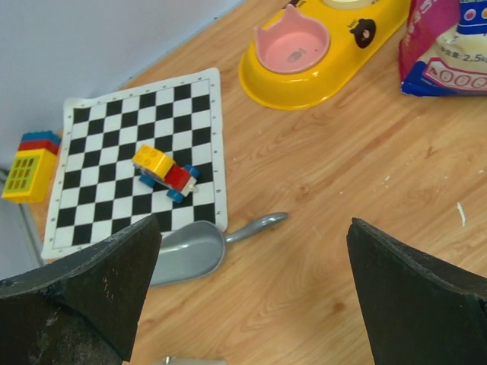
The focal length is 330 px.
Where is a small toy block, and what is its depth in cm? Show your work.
Position in the image: (33, 163)
Opposite edges: (20, 203), (39, 148)
Size in the image = sqrt((39 - 20)^2 + (203 - 148)^2) = 58 px
Real size: about 10.7 cm
Distance from the camera = focal length * real size / size in the image = 330 * 10.7 / 58 = 60.9 cm
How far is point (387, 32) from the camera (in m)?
0.578
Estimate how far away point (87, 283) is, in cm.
8.5
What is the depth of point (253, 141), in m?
0.562
